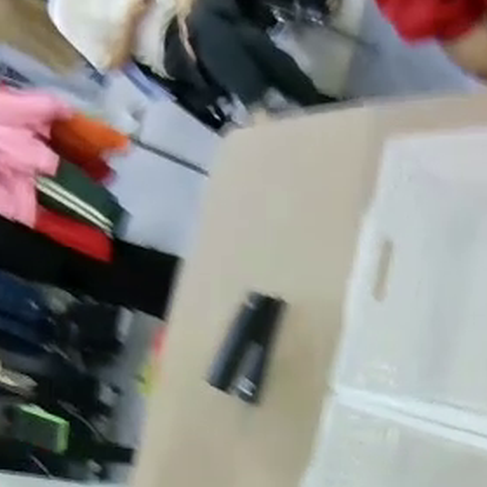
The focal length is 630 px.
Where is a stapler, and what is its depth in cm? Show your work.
Position in the image: (246, 345)
Edges: (231, 393), (260, 293)
Span in the image = sqrt((260 - 231)**2 + (393 - 293)**2) = 104 px
Real span ~ 11.1 cm
Distance from the camera = focal length * real span / span in the image = 630 * 11.1 / 104 = 67.2 cm
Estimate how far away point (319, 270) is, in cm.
65.3
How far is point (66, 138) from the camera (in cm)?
170.7
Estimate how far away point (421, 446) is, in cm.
50.6
